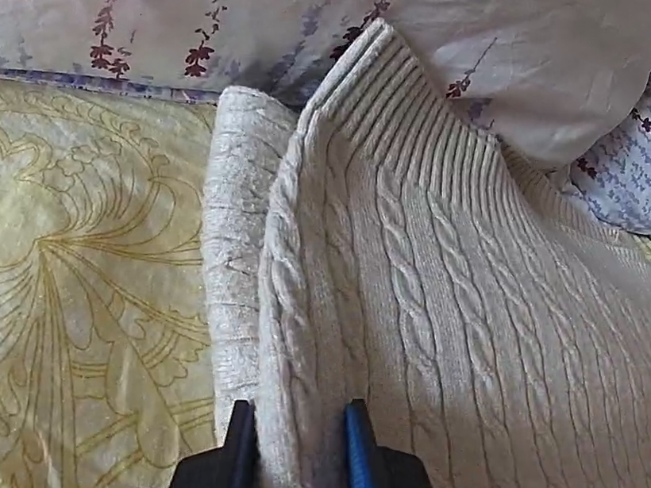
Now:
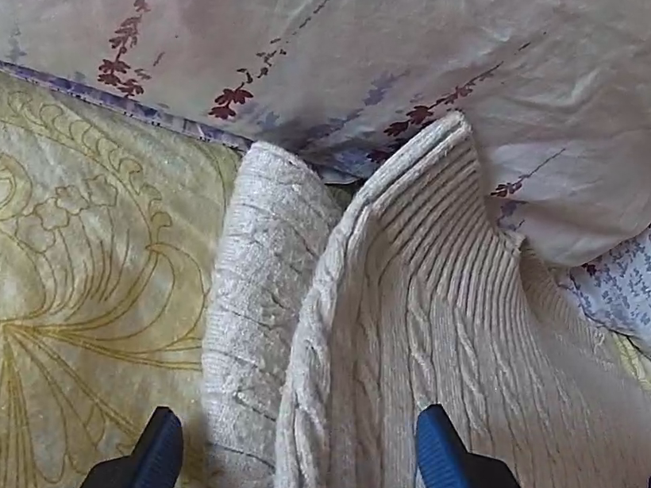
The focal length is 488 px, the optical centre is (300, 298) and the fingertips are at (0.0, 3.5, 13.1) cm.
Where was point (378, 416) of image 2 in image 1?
[354, 273]
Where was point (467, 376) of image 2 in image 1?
[445, 243]
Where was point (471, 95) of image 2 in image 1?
[390, 8]
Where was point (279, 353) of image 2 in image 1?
[260, 230]
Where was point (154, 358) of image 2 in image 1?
[164, 257]
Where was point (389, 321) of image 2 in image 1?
[358, 203]
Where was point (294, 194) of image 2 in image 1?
[260, 116]
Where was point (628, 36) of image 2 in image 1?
out of view
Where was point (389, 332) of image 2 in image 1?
[359, 211]
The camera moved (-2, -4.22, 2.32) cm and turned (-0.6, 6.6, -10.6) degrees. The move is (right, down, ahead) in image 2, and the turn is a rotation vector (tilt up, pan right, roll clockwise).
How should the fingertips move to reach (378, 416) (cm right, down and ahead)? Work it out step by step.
Same point in image 1: (354, 273)
Lens distortion: small
Corrected for the turn = (354, 273) rotated by (0.6, -6.6, 10.6) degrees = (302, 273)
Disparity in y = 273 - 416 = -143 px
Pixels from centre = 273 - 298 = -25 px
Depth = (focal length × move down - pixels from centre × move ahead) / disparity = (488 × (-4.22) - (-25) × 2.32) / (-143) = (-2059.36 - (-58)) / (-143) = -2001.36 / (-143) = 14.0 cm
Right of the camera = (x - centre x) × depth / focal length = (378 - 300) × 14.0 / 488 = 2.2 cm
Down from the camera = (y - centre y) × depth / focal length = (416 - 298) × 14.0 / 488 = 3.4 cm
Offset = (right, down, depth) - fingertips = (2.2, 3.4, 14.0) - (0.0, 3.5, 13.1) = (2.2, -0.1, 0.9) cm
Would the fingertips close on that exact spot? maybe
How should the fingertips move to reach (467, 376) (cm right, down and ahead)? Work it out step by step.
Same point in image 1: (445, 243)
Lens distortion: small
Corrected for the turn = (445, 243) rotated by (0.6, -6.6, 10.6) degrees = (394, 261)
Disparity in y = 261 - 376 = -115 px
Pixels from centre = 261 - 298 = -37 px
Depth = (focal length × move down - pixels from centre × move ahead) / disparity = (488 × (-4.22) - (-37) × 2.32) / (-115) = (-2059.36 - (-85.84)) / (-115) = -1973.52 / (-115) = 17.2 cm
Right of the camera ≈ 6.1 cm
Down from the camera ≈ 2.9 cm
Offset = (right, down, depth) - fingertips = (6.1, 2.9, 17.2) - (0.0, 3.5, 13.1) = (6.1, -0.6, 4.1) cm
Would the fingertips close on that exact spot? no
